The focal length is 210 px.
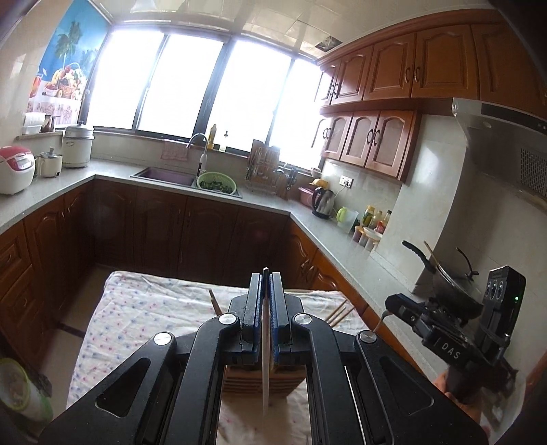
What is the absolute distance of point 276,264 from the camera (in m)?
1.56

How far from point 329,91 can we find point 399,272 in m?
1.51

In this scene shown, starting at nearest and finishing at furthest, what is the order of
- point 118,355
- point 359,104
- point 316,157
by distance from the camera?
1. point 118,355
2. point 359,104
3. point 316,157

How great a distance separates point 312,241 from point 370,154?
66.7cm

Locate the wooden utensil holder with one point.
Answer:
(260, 380)

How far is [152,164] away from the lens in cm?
164.6

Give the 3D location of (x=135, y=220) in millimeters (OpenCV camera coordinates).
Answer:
(-881, -26, 1270)

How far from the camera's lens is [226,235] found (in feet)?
4.82

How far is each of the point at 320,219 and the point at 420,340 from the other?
1.17 metres

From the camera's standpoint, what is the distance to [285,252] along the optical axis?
1456 millimetres

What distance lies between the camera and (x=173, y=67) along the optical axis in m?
1.50

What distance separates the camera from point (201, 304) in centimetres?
51.8

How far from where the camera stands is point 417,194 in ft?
2.82

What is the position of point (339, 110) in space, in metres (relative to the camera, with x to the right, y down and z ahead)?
(0.628, -0.938, 1.472)

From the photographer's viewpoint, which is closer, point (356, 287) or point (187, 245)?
point (356, 287)

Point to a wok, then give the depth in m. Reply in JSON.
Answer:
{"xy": [441, 274], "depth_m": 0.557}

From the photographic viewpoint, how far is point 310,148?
195.4 cm

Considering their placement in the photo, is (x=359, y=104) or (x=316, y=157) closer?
(x=359, y=104)

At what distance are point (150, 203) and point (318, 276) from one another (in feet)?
3.70
